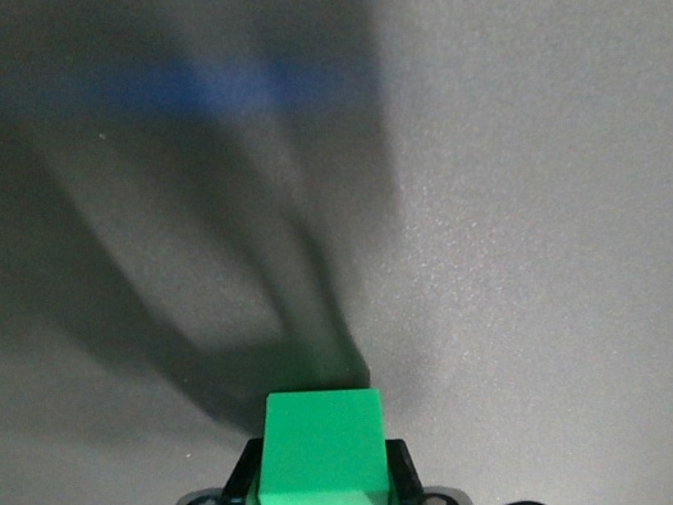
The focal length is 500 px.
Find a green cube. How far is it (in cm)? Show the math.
Pixel: (326, 468)
Edges: (260, 473), (387, 467)
Size in the image = √((387 − 260)² + (473 − 467)²) = 127 px
Actual size ≈ 3.4 cm
Distance from the camera = focal length × actual size ÷ size in the image = 500 × 3.4 ÷ 127 = 13.4 cm
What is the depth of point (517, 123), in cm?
10.8
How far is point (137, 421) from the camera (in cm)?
14.9
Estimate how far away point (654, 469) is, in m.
0.238
